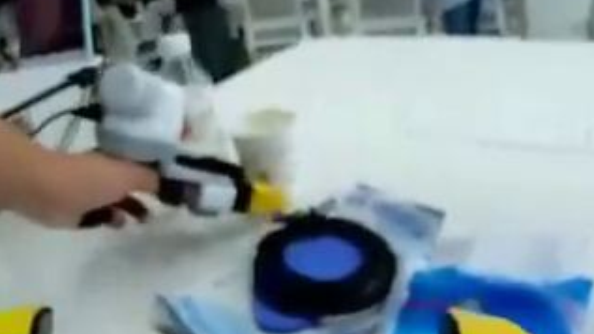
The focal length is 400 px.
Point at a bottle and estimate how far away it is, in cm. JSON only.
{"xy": [207, 137], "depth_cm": 43.2}
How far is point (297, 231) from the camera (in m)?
0.324
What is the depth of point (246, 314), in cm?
26.9
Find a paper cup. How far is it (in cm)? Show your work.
Location: (255, 141)
Endpoints: (234, 146), (290, 148)
Apparent size = √((290 − 234)² + (148 − 146)²) = 56 px
Actual size ≈ 5.3 cm
Depth = focal length × actual size ÷ apparent size = 400 × 5.3 ÷ 56 = 37.9 cm
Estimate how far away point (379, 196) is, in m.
0.338
